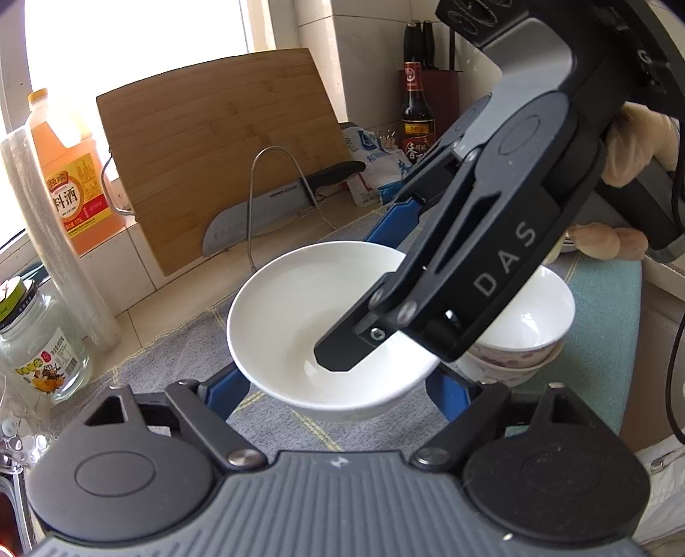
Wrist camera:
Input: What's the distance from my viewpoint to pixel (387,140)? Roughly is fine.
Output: approx. 56 cm
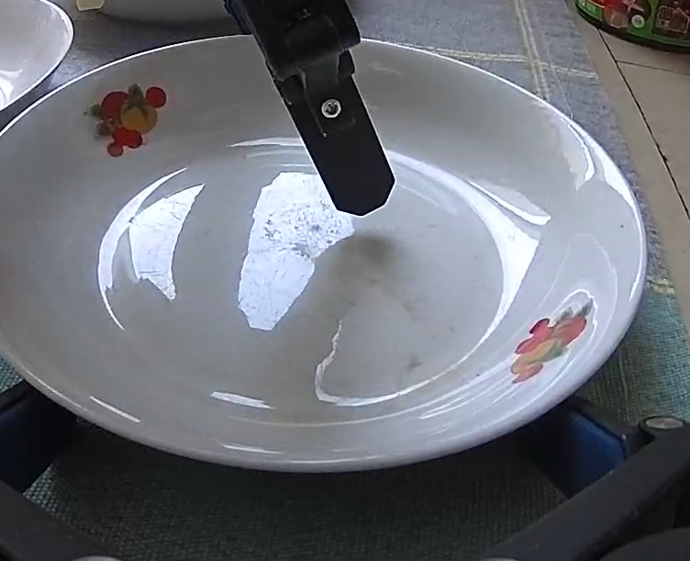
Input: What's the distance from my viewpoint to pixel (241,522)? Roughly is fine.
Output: approx. 14 cm
